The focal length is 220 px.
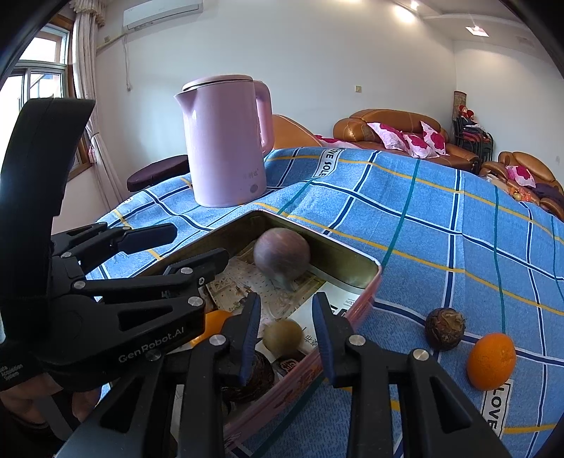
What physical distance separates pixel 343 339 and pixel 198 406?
0.188ft

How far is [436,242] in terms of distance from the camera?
222mm

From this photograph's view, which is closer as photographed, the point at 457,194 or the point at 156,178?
the point at 457,194

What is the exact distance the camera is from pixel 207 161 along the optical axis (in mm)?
304

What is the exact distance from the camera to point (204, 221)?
1.029 ft

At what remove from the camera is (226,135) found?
28.5cm

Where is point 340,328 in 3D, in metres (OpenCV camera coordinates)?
(0.023, 0.035, 0.083)

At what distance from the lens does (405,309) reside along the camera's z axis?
15.9 centimetres

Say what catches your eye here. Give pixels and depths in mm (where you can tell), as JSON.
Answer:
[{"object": "pink tin", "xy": [374, 278], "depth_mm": 135}, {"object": "tall pink kettle", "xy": [226, 141], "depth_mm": 290}, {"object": "yellowish fruit", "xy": [284, 338], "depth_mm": 139}, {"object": "dark brown fruit", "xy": [444, 329], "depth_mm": 119}, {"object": "blurred purple round fruit", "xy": [282, 255], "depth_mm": 166}, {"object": "orange", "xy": [492, 361]}]

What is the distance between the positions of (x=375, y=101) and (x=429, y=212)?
108.49 inches

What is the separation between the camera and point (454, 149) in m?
2.155

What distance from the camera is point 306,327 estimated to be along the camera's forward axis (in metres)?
0.160

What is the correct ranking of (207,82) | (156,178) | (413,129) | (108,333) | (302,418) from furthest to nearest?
(413,129) > (156,178) > (207,82) > (302,418) > (108,333)

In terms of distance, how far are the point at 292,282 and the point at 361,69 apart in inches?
112.57

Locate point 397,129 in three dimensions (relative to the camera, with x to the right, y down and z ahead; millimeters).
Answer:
(1354, -1351, 2074)

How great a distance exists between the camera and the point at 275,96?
185.4cm

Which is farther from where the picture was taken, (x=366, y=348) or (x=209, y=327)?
(x=209, y=327)

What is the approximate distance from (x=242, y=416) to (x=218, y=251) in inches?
4.22
